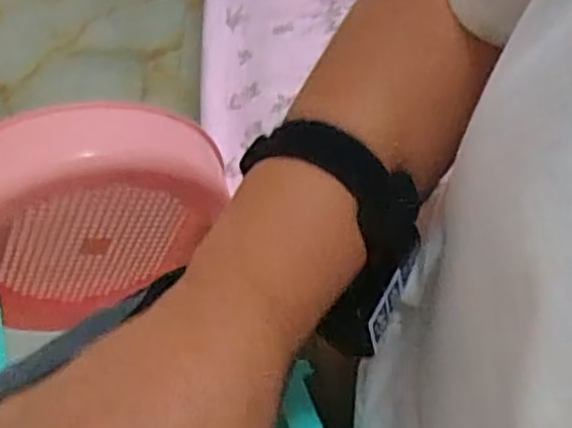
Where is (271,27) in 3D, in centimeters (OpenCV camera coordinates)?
(-1.4, -19.2, 69.7)

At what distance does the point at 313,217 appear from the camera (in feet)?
0.870

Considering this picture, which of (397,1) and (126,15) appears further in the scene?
(126,15)

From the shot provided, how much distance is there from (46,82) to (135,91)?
0.562ft

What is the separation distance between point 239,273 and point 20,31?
127.9 centimetres

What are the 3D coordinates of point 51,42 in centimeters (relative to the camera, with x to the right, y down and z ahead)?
(-46.8, -34.3, 137.8)

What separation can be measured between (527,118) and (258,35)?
53.1 centimetres

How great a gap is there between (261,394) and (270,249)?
5.2cm

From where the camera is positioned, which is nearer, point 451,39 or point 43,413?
point 43,413

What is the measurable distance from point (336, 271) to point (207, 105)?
0.459 m

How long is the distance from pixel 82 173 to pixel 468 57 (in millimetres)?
200

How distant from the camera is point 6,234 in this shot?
36.9 cm

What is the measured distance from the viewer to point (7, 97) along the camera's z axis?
1415mm

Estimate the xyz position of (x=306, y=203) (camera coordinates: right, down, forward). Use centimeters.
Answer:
(0.8, -0.4, 26.7)

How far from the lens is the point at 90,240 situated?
0.414 m

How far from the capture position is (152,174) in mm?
370

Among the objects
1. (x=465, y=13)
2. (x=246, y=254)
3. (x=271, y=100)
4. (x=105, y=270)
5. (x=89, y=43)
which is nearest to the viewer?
(x=246, y=254)

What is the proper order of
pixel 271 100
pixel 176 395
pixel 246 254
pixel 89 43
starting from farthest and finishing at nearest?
pixel 89 43, pixel 271 100, pixel 246 254, pixel 176 395

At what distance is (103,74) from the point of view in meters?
1.359

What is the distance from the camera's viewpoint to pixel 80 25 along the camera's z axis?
139.5cm

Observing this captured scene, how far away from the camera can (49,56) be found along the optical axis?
1.335 metres

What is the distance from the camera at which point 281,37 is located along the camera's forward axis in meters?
0.695
